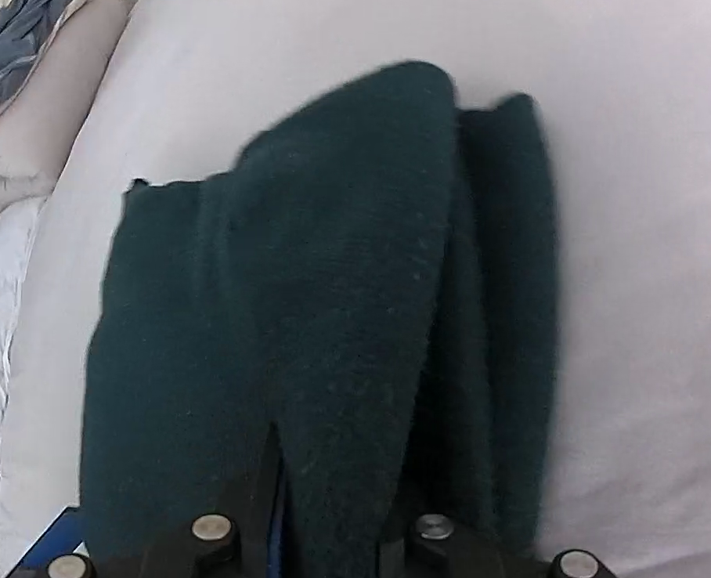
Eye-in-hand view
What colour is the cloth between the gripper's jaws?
The cloth is dark green, with a slight teal tint.

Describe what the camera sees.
A folded piece of dark fabric lies on a pale, cloth-covered surface, with the black jaws of a gripper reaching in from the bottom edge. Some other bunched fabric is partly visible in the top left corner, and a bit of something blue shows at the lower left.

If you stretched a string from the spot @ (5, 110) straight to the surface at (139, 113), how long would it be?
67.3 cm

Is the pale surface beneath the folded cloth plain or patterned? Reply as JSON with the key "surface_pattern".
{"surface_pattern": "plain"}

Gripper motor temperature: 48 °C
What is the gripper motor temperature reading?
48 °C

Along the viewing direction, how far away is the surface at (124, 568)?
7.0 cm

